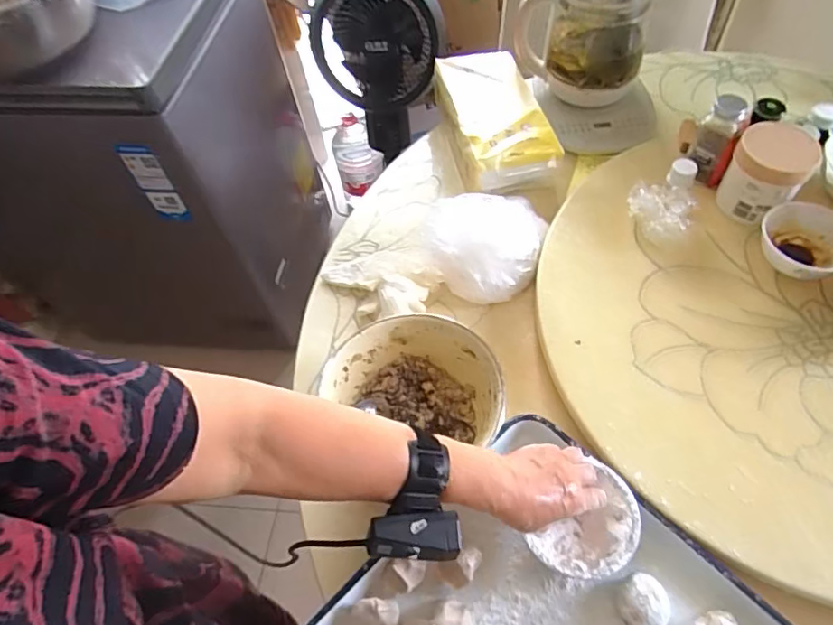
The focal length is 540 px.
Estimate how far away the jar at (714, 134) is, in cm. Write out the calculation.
Opposite edges: (736, 95), (697, 180)
Physical size ~ 13.4 cm
Apparent size = sqrt((736 - 697)**2 + (180 - 95)**2) = 94 px
Distance from the camera = focal length * physical size / apparent size = 540 * 13.4 / 94 = 77.0 cm
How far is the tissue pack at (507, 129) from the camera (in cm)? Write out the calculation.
Opposite edges: (475, 53), (517, 189)
Physical size ~ 23.5 cm
Apparent size = sqrt((517 - 475)**2 + (189 - 53)**2) = 142 px
Distance from the camera = focal length * physical size / apparent size = 540 * 23.5 / 142 = 89.4 cm
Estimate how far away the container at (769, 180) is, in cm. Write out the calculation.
Opposite edges: (802, 127), (723, 213)
Physical size ~ 16.0 cm
Apparent size = sqrt((802 - 723)**2 + (213 - 127)**2) = 117 px
Distance from the camera = focal length * physical size / apparent size = 540 * 16.0 / 117 = 73.8 cm
